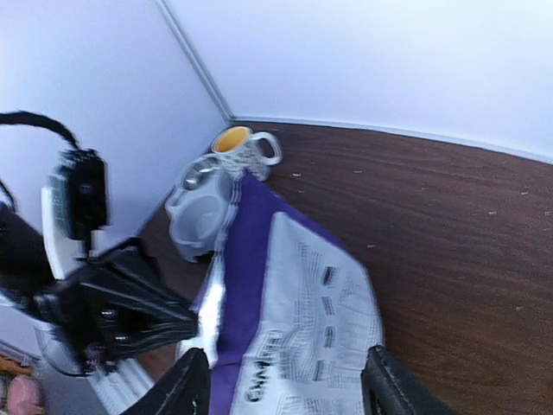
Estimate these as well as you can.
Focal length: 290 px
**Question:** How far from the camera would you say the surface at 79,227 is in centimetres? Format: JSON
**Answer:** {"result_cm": 15}

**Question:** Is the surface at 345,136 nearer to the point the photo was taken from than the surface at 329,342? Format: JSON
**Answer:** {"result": false}

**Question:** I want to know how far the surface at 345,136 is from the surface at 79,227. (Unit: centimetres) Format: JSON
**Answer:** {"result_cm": 62}

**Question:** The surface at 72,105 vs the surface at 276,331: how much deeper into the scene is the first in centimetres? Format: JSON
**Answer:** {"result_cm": 40}

